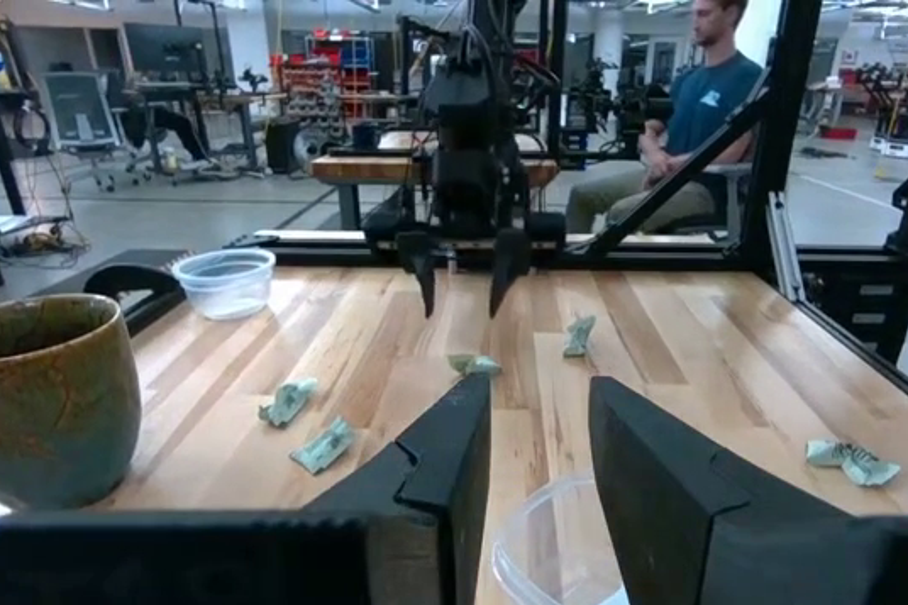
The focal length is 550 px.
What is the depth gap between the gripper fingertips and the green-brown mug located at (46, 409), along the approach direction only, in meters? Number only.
0.157

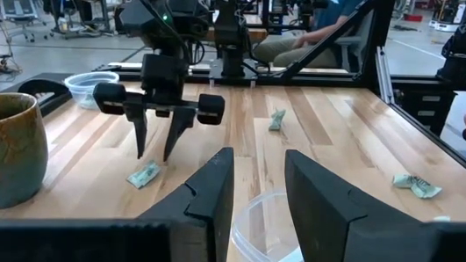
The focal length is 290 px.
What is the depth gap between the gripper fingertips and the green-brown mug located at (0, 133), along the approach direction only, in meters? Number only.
0.162

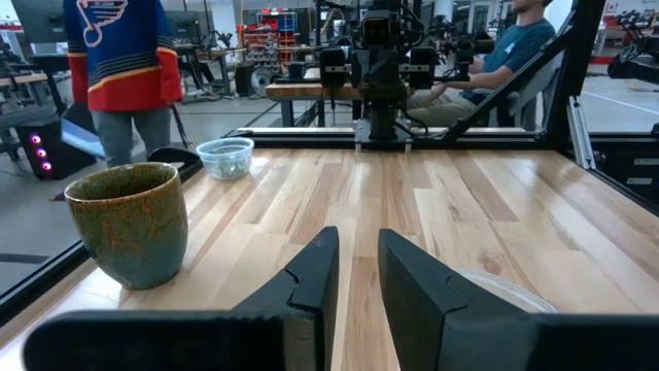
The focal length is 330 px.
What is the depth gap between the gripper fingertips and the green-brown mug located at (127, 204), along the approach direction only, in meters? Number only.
0.170

